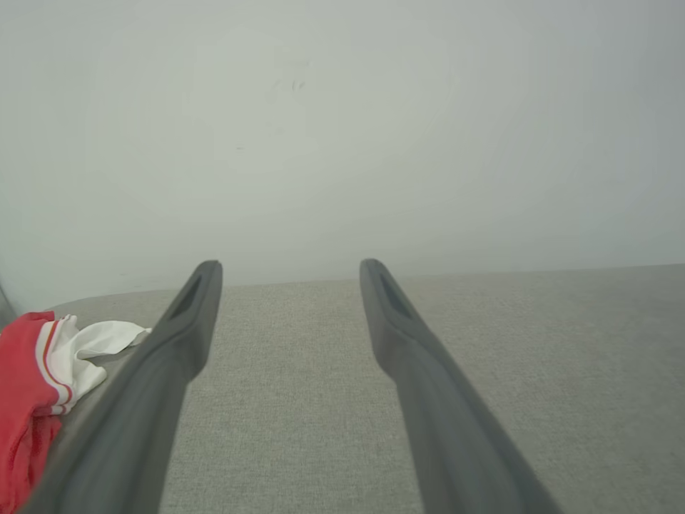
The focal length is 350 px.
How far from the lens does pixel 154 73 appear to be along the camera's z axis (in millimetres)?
508

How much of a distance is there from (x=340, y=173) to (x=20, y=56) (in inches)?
21.81

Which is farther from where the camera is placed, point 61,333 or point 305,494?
point 61,333

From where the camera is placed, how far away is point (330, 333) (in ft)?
1.171

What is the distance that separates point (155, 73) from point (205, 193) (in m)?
0.203

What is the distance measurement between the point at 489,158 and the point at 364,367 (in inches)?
18.06

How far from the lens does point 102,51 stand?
487 millimetres

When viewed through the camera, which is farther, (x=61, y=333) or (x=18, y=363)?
(x=61, y=333)

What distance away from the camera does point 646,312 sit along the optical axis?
38.5 centimetres

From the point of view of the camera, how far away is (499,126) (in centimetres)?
58.9

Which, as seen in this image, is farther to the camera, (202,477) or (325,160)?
(325,160)

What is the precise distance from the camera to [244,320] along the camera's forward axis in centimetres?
38.5

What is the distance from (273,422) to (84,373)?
7.43 inches

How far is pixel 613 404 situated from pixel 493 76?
0.484 m

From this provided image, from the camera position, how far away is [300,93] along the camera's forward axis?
0.541 metres

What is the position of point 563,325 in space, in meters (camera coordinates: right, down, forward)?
(0.216, 0.067, 0.365)

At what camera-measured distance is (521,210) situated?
653mm

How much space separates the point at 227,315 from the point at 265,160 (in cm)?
29.4

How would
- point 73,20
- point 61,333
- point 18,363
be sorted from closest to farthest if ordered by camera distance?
1. point 18,363
2. point 61,333
3. point 73,20

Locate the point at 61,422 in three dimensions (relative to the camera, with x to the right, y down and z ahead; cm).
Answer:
(-22.0, 13.2, 25.0)

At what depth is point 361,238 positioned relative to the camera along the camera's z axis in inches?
25.62

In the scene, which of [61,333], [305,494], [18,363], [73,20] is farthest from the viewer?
[73,20]

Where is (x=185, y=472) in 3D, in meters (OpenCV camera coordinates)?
(-0.104, 0.144, 0.223)
